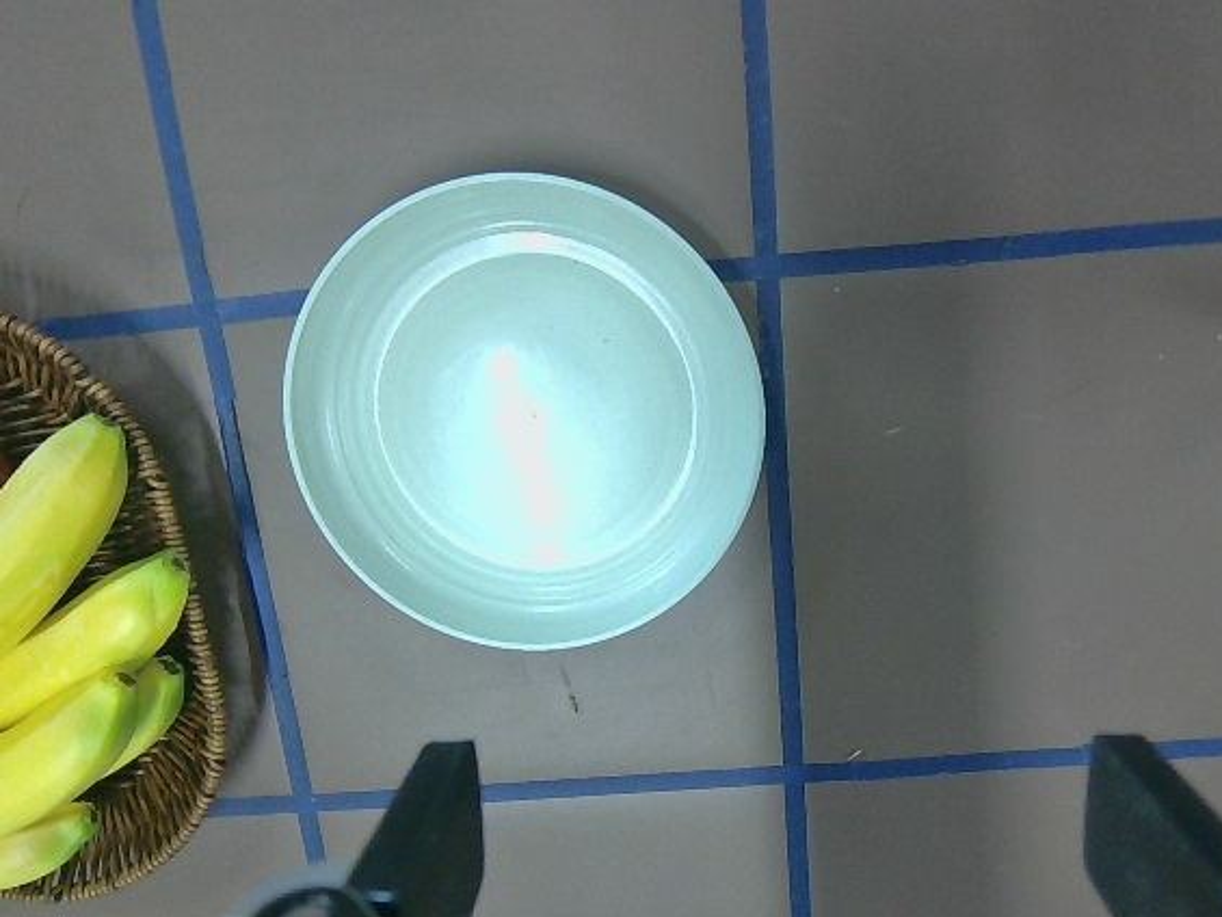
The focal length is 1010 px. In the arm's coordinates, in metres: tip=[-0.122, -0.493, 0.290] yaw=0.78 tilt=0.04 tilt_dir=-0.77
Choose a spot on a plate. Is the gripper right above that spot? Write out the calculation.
Plate: pixel (526, 390)
Where the gripper would land: (751, 451)
Error right in the picture ≈ -0.093 m
Error up in the picture ≈ 0.024 m
Picture right, in the arm's axes = (cos(yaw), sin(yaw)) = (cos(0.78), sin(0.78)) = (0.711, 0.703)
Picture up, in the arm's axes = (-sin(yaw), cos(yaw)) = (-0.703, 0.711)
Move = error right · picture right + error up · picture up = -0.093 · (0.711, 0.703) + 0.024 · (-0.703, 0.711) = (-0.083, -0.048) m
Target = tip + move = (-0.122, -0.493) + (-0.083, -0.048) = (-0.205, -0.541) m
Distance to move = √((-0.083)² + (-0.048)²) = 0.096 m
Lined up (within 0.02 m)? 0.096 ≥ 0.02, so no
